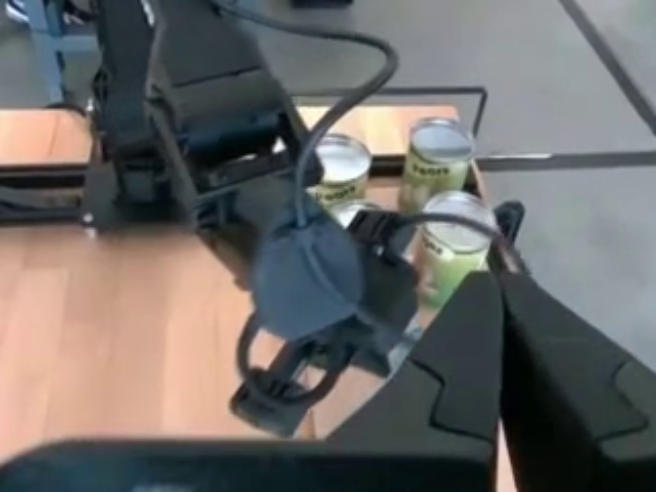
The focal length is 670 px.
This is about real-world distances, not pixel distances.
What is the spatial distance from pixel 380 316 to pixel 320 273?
74mm

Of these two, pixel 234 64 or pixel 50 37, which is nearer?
pixel 234 64

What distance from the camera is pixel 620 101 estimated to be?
2476mm

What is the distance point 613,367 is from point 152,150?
26.38 inches

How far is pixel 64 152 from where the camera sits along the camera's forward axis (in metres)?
0.83

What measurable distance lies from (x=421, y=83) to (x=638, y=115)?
866mm

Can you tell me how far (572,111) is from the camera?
7.879 ft

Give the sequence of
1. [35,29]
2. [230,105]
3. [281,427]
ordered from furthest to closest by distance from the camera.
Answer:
[35,29] > [281,427] > [230,105]

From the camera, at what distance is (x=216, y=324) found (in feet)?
2.23

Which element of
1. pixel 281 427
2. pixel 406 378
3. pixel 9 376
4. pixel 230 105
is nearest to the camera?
pixel 406 378

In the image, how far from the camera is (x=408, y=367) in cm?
7.4

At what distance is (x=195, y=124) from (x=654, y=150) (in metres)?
2.31

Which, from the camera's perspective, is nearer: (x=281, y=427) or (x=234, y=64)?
(x=234, y=64)

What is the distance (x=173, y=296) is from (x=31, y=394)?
14.9 centimetres

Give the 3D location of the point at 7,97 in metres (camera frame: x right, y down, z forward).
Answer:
(-1.006, -0.477, 2.221)

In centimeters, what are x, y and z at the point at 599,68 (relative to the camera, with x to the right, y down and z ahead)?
(115.1, -75.0, 263.0)

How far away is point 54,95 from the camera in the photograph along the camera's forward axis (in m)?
2.20

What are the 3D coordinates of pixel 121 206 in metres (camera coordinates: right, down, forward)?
(-0.217, -0.045, 0.746)

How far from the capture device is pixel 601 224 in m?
2.00

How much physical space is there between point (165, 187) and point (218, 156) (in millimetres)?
372

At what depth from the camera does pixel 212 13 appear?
0.39m

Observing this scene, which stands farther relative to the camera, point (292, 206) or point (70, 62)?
point (70, 62)

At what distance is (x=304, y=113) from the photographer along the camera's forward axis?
34.88 inches
